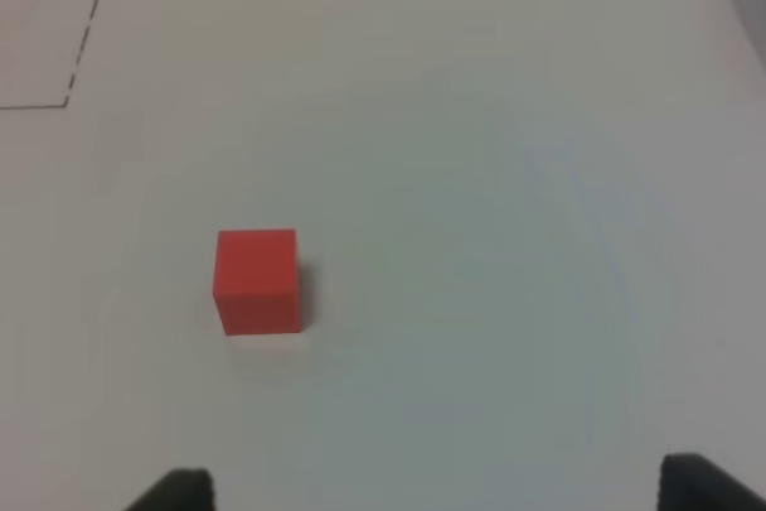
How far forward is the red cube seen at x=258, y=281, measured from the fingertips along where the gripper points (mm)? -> 258 mm
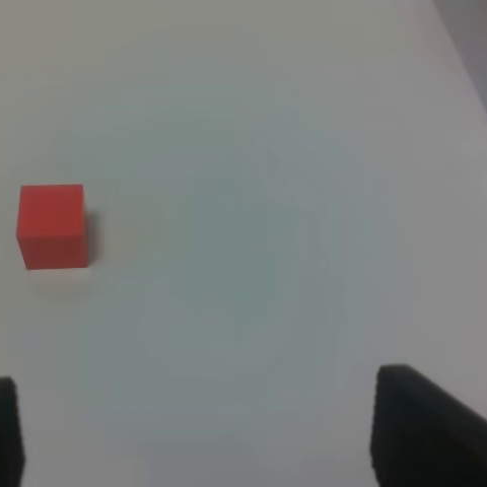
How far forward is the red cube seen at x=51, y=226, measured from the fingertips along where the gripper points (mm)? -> 258 mm
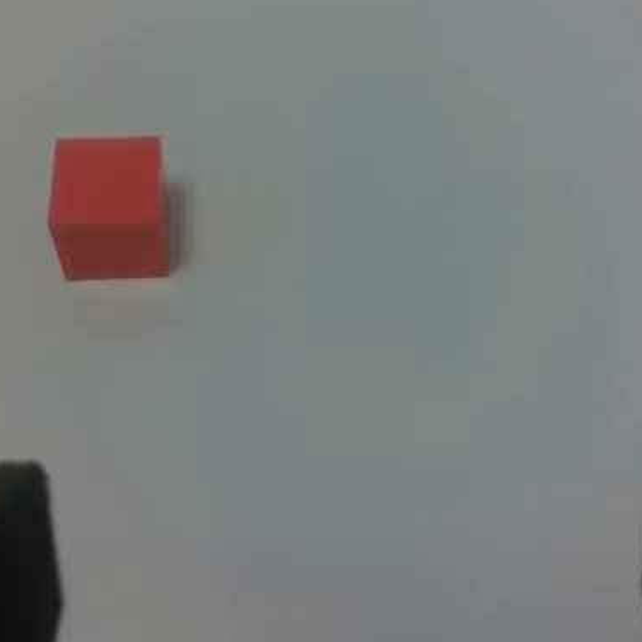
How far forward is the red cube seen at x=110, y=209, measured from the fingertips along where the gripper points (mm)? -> 258 mm
